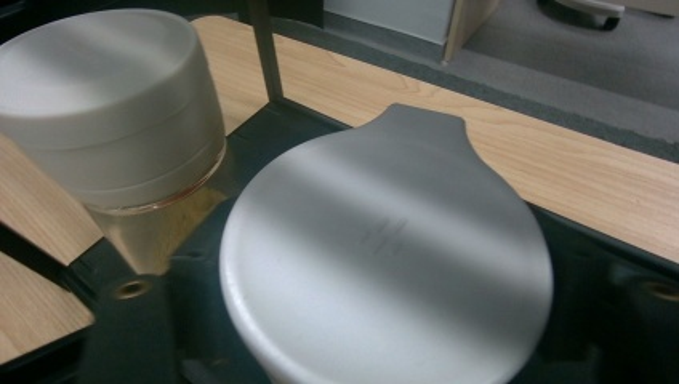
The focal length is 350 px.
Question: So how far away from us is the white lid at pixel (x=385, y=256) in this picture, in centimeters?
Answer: It's about 6.8 centimeters away.

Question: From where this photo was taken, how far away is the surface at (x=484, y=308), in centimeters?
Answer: Around 6.2 centimeters.

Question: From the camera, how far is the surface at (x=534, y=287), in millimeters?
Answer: Somewhere near 65 millimeters.

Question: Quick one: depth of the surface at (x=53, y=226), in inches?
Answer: Looks like 10.2 inches.

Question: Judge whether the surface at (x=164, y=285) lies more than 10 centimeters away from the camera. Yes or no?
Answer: no

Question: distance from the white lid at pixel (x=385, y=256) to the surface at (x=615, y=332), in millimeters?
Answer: Best guess: 45 millimeters.

